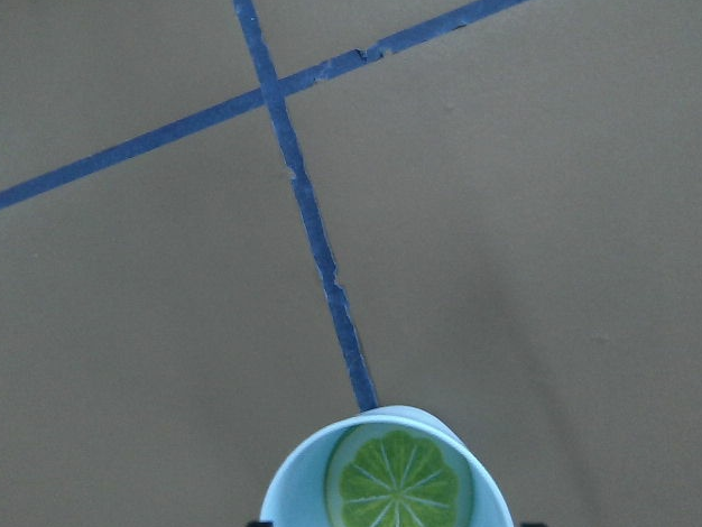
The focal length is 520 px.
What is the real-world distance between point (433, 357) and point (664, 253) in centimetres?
11.1

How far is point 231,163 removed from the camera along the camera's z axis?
0.266m

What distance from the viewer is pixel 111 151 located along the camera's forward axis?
0.278m

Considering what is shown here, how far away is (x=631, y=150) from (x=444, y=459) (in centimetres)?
16.2

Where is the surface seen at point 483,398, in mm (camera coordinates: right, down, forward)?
(60, 61, 235)

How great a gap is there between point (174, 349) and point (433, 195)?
5.91 inches

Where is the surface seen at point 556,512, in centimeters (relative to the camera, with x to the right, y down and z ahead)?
(9.0, 10.9, 22.6)

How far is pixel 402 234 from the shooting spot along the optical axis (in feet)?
0.812

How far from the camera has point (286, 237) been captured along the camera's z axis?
25.7 cm

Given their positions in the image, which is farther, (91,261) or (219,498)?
(91,261)

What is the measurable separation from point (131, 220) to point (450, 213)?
0.540 feet

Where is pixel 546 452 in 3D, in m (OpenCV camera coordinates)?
(0.086, 0.083, 0.229)

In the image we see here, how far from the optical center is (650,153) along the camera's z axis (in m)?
0.232

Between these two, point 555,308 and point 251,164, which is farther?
point 251,164

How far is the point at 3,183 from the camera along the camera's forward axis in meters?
0.288

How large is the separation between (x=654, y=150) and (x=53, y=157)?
304mm

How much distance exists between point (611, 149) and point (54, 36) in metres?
0.301

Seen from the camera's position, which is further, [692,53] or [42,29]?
[42,29]

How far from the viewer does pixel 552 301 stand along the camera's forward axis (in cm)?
23.4

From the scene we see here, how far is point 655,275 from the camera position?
22.7 centimetres

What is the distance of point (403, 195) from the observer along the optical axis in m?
0.249
